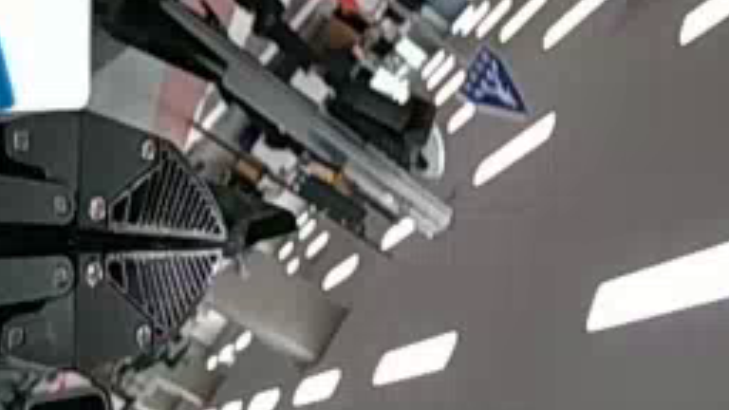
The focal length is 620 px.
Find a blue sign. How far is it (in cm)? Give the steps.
Location: (488, 89)
Endpoints: (471, 69), (526, 114)
Span in the image = √((526 - 471)² + (114 - 69)²) = 71 px
Physical span ≈ 45.0 cm
Distance from the camera = focal length × physical span / span in the image = 620 × 45.0 / 71 = 393.0 cm
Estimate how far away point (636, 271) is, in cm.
310.7
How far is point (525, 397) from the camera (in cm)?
326.0
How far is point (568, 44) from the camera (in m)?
6.733
